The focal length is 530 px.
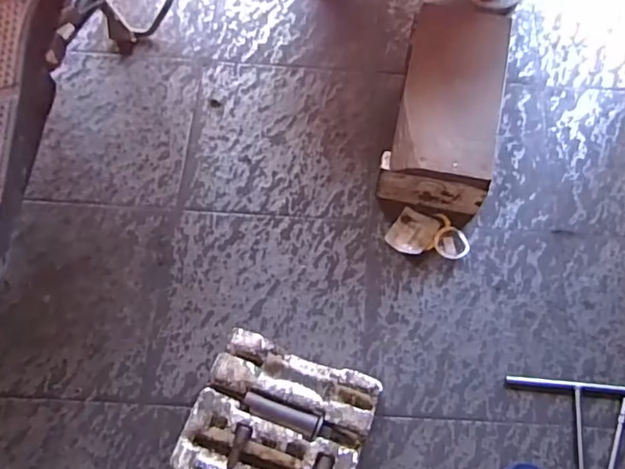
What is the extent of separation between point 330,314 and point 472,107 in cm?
37.6

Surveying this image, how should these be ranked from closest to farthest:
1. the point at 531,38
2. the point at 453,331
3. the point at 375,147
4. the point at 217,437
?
the point at 217,437 < the point at 453,331 < the point at 375,147 < the point at 531,38

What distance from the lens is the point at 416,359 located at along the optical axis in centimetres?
73.0

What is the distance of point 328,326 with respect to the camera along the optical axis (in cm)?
75.7

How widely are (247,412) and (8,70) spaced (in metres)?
0.450

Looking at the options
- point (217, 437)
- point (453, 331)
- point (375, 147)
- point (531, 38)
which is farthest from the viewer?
point (531, 38)

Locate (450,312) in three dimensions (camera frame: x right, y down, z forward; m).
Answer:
(0.203, 0.116, 0.758)

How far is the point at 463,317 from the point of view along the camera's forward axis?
755 millimetres

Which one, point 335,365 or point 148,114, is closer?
point 335,365

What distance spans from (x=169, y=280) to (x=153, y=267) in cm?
3.4

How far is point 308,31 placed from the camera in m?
1.014

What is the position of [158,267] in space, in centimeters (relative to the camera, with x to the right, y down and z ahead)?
(-22.5, 5.2, 80.8)

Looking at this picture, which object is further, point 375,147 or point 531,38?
point 531,38

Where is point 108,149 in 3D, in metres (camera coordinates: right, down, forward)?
(-0.325, -0.132, 0.909)

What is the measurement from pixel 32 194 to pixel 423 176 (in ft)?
1.959

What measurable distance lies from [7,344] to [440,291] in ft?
2.022

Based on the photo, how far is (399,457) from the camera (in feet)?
2.192

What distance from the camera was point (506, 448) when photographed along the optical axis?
0.668m

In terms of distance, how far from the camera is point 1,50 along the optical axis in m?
0.585

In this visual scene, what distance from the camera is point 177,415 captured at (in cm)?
70.5

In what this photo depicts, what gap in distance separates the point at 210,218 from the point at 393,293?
1.001ft

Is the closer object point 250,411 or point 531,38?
point 250,411

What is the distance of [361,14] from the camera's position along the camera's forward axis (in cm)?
103.0
